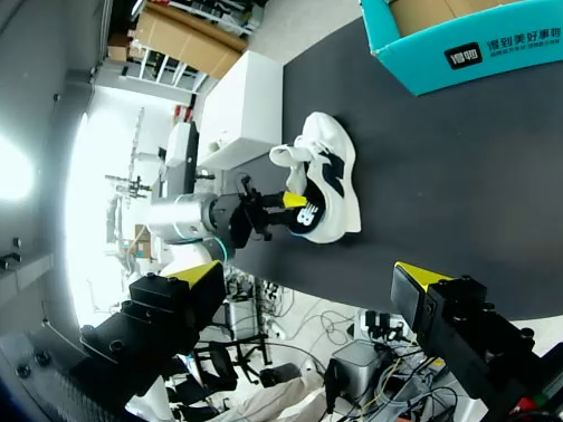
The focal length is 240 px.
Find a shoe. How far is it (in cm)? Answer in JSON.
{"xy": [320, 159], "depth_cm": 44.6}
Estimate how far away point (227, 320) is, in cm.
175.8
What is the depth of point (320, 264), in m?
0.531
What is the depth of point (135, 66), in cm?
373.0
